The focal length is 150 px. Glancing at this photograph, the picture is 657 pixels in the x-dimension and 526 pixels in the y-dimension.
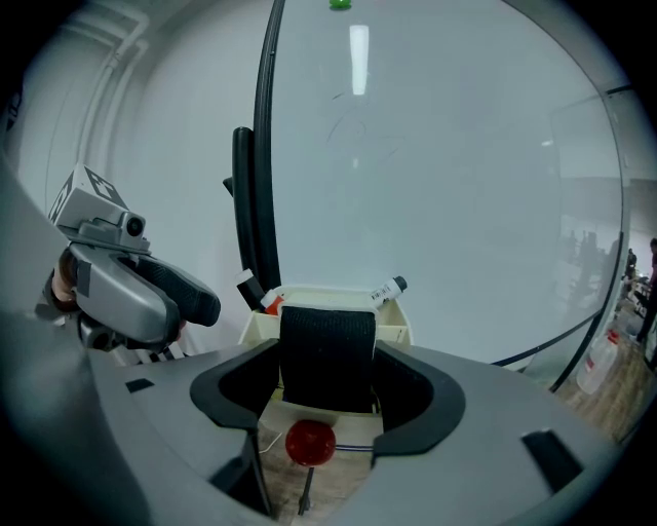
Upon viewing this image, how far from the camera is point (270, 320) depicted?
0.391ft

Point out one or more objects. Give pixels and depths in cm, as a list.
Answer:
- black eraser (326, 349): 8.4 cm
- box (395, 330): 11.3 cm

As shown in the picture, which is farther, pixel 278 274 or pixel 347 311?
pixel 278 274

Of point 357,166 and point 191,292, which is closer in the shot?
point 191,292

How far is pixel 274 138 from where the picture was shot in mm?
124

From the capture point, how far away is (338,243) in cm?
14.4

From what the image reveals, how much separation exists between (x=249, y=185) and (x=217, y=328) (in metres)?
0.28

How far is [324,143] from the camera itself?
0.12 m

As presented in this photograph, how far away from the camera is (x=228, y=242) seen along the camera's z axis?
174mm

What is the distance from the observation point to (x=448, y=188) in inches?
4.44

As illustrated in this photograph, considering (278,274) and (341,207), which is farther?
(278,274)

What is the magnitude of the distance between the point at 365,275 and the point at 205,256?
21.5 cm

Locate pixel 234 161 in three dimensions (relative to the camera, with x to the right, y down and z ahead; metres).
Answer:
(-0.092, -0.101, 0.125)

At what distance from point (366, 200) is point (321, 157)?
5.7 cm

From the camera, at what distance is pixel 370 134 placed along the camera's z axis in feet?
0.36

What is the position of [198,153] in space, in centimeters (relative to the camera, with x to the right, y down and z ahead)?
(-17.2, -14.7, 14.6)

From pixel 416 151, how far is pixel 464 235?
3.61 inches

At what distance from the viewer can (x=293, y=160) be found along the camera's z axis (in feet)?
0.42
